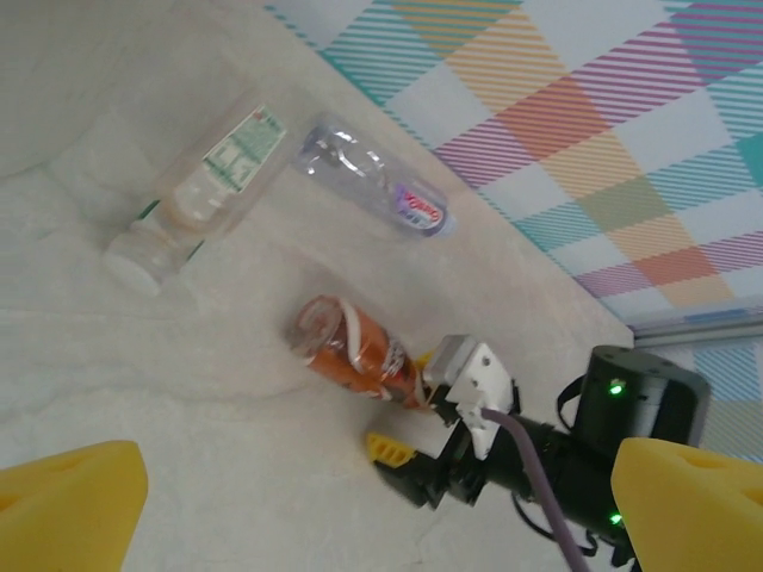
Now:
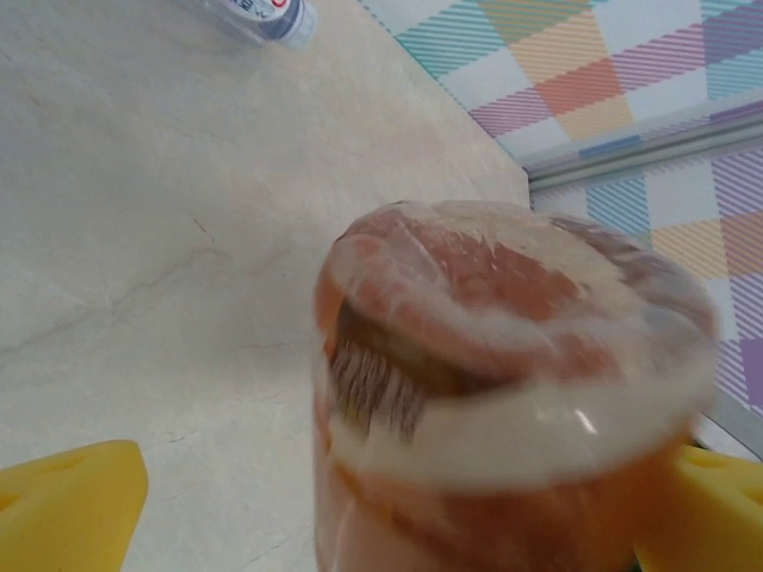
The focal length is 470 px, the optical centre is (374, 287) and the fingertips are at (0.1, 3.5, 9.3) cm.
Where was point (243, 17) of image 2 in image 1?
[412, 226]
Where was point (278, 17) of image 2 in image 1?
[433, 226]
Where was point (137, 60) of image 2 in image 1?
[351, 247]
